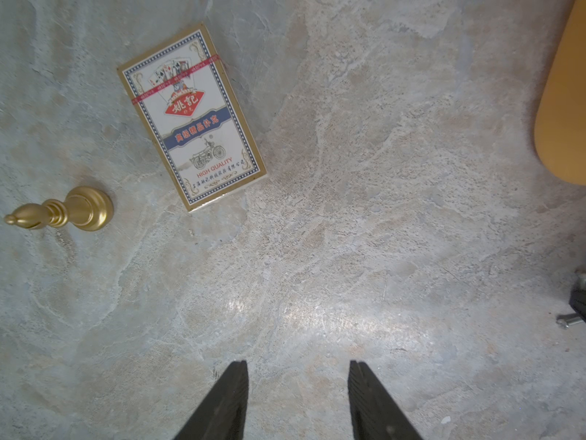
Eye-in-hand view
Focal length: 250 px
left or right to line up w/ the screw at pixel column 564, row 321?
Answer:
right
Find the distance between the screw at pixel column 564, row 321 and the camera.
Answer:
roughly 0.200 m
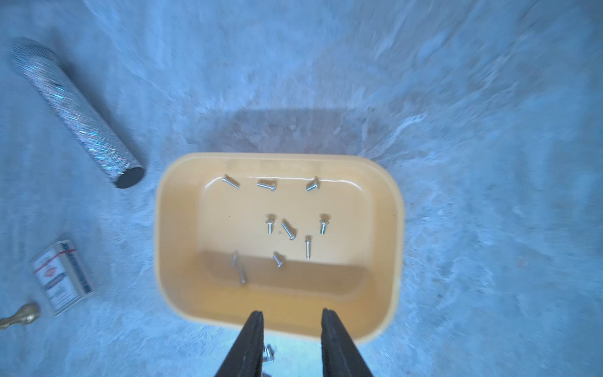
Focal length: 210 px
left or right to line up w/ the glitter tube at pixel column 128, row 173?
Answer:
left
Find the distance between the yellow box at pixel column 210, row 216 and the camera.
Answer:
roughly 0.282 m
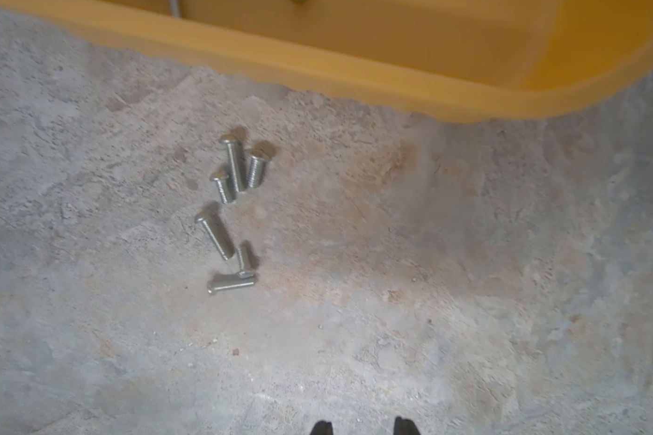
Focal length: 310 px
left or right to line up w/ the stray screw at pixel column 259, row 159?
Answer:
left
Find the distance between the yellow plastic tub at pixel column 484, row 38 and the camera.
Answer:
roughly 0.139 m
